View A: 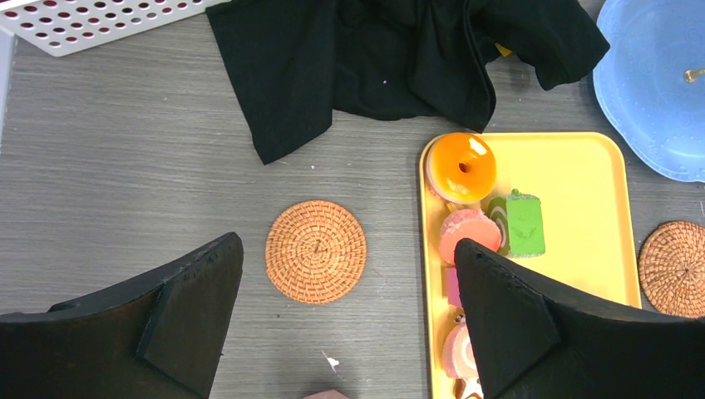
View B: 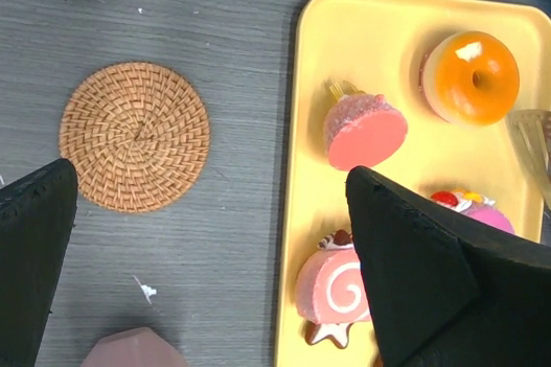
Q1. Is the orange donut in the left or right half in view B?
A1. right

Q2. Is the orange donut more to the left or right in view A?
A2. right

